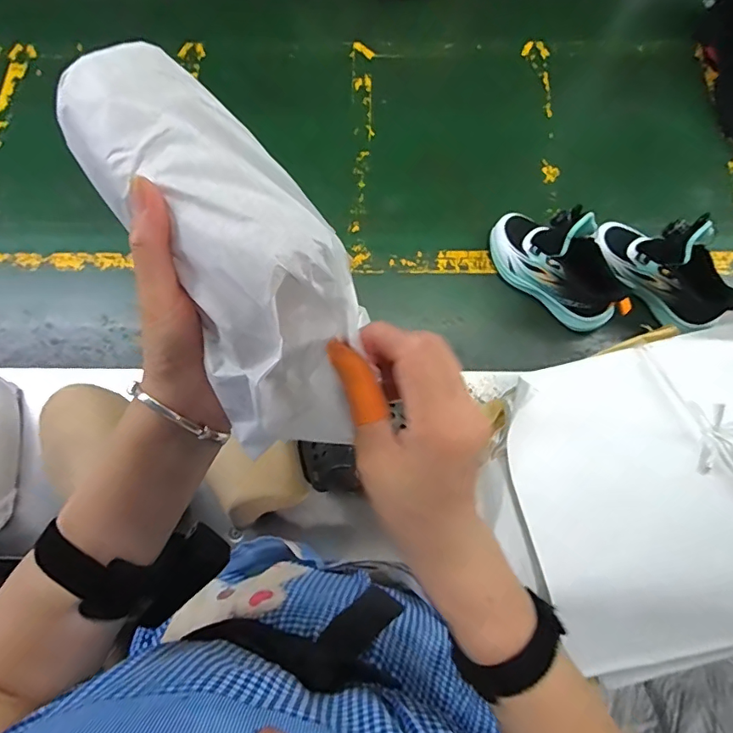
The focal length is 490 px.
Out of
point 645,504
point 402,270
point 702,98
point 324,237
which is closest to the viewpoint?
point 324,237

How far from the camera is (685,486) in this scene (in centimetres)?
54.2

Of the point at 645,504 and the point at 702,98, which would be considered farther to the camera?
the point at 702,98

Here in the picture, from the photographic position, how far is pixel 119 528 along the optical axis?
0.901 ft

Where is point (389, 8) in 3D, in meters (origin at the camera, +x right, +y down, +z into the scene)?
(0.042, -0.638, 0.869)

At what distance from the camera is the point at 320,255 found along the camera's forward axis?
219 millimetres

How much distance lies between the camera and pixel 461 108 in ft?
2.662

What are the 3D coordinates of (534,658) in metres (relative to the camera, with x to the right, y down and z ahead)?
(0.092, 0.160, 0.267)

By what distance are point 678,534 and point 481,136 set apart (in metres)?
0.633

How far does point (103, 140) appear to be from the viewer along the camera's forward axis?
25.5cm

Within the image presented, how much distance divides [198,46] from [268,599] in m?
0.893

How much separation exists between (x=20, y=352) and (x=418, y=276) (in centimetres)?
57.2

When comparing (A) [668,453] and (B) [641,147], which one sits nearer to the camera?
(A) [668,453]

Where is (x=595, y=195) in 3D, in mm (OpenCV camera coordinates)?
(355, -264, 755)

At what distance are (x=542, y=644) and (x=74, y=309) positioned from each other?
0.714 metres

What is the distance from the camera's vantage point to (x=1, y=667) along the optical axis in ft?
0.875

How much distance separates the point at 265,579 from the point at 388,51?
2.807 feet

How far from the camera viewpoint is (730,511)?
0.514 metres

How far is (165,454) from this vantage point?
0.274 metres

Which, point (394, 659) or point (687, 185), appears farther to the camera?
point (687, 185)

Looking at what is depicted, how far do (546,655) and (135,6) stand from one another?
3.638 feet

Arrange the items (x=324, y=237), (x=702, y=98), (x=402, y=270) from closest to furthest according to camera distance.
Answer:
(x=324, y=237) < (x=402, y=270) < (x=702, y=98)

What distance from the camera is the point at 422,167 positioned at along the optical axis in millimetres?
775
